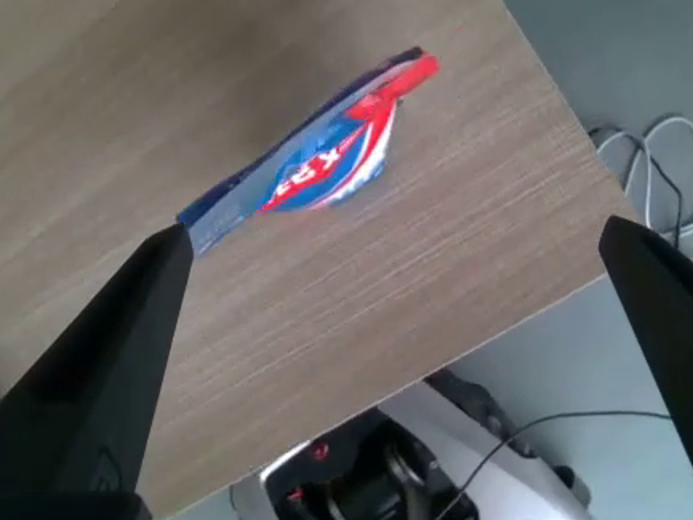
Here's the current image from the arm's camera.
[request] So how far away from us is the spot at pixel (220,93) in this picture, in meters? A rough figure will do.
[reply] Roughly 0.40 m from the viewpoint.
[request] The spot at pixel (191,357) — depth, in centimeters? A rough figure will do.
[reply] About 42 cm.
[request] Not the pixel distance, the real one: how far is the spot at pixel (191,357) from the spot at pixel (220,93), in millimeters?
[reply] My estimate is 208 mm.
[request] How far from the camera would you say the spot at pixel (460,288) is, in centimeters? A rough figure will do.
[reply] About 38 cm.
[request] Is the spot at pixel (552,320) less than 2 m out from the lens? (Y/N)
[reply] Y
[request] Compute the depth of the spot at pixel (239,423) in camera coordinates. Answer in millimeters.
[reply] Its depth is about 414 mm.
